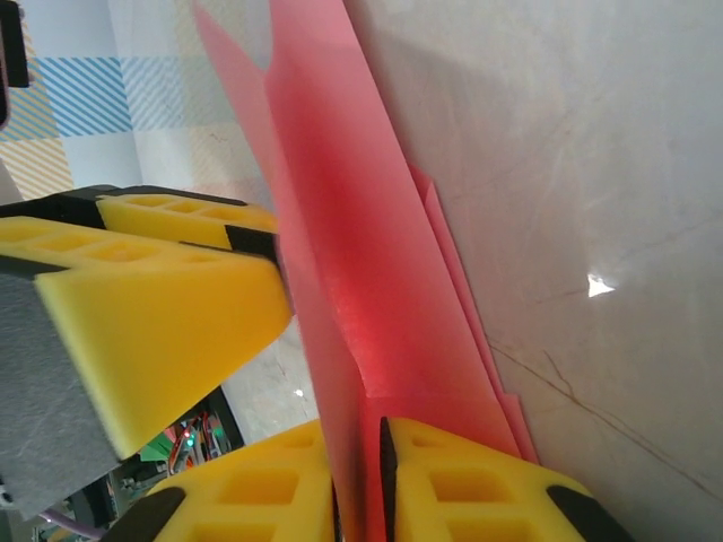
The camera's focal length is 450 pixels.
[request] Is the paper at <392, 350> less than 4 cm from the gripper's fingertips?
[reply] yes
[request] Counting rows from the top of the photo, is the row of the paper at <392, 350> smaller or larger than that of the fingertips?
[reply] smaller
